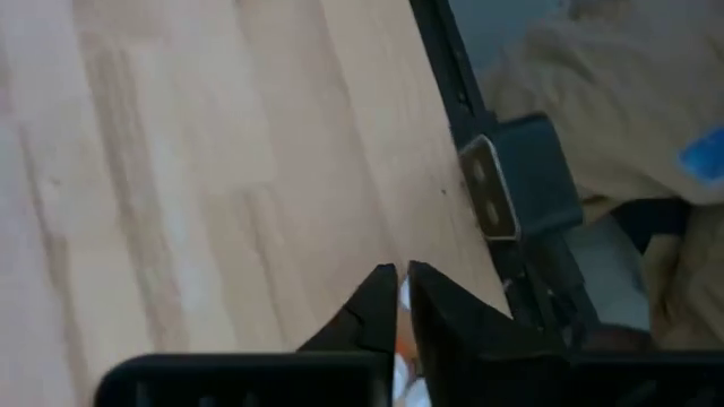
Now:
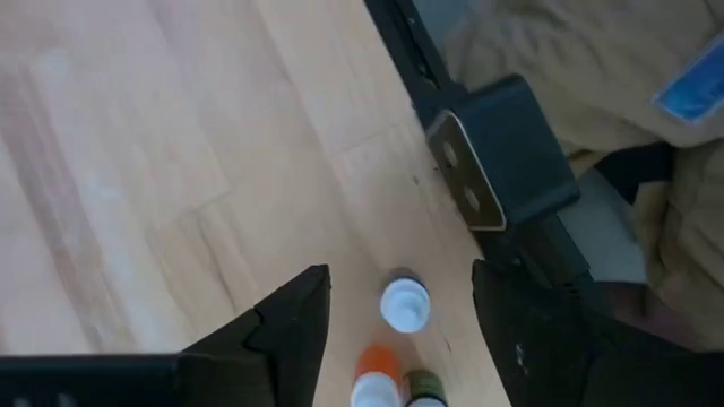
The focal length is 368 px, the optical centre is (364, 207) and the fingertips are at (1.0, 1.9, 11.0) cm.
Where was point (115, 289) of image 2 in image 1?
[170, 250]
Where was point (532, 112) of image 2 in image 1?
[552, 146]
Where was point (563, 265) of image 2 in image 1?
[561, 277]
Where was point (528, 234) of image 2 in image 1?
[535, 250]
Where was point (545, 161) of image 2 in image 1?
[558, 187]
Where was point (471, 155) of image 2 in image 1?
[497, 175]
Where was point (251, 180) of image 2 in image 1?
[298, 171]
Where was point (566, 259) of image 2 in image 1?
[564, 272]
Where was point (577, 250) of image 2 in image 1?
[576, 267]
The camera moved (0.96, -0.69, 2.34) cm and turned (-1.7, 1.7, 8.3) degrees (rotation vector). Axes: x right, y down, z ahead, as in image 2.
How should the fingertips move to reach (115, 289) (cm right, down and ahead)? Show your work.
Same point in image 1: (170, 250)
Lens distortion: small
Without the rotation = (170, 250) rotated by (1.7, -1.7, -8.3) degrees = (164, 268)
Shift in x = 164 − 115 = 49 px
Pixels from centre = 164 − 364 = -200 px
Depth = (focal length × move right − pixels from centre × move ahead) ÷ shift = (368 × 0.96 − (-200) × 2.34) ÷ 49 = (353.28 − (-468)) ÷ 49 = 821.28 ÷ 49 = 16.8 cm
Right of the camera = (x − centre x) × depth ÷ focal length = (115 − 364) × 16.8 ÷ 368 = -11.4 cm
Down from the camera = (y − centre y) × depth ÷ focal length = (289 − 207) × 16.8 ÷ 368 = 3.7 cm
From the fingertips = (right, down, depth) − fingertips = (-11.4, 3.7, 16.8) − (1.0, 1.9, 11.0) = (-12.4, 1.8, 5.8) cm
Between the fingers? no
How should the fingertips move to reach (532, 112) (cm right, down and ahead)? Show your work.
Same point in image 1: (552, 146)
Lens distortion: small
Without the rotation = (552, 146) rotated by (1.7, -1.7, -8.3) degrees = (528, 110)
Shift in x = 528 − 532 = -4 px, too small to triangulate
Depth by eye ≈ 10.9 cm
Right of the camera = (x − centre x) × depth ÷ focal length = (532 − 364) × 10.9 ÷ 368 = 5.0 cm
Down from the camera = (y − centre y) × depth ÷ focal length = (112 − 207) × 10.9 ÷ 368 = -2.8 cm
From the fingertips = (right, down, depth) − fingertips = (5.0, -2.8, 10.9) − (1.0, 1.9, 11.0) = (4.0, -4.7, -0.1) cm
Between the fingers? no
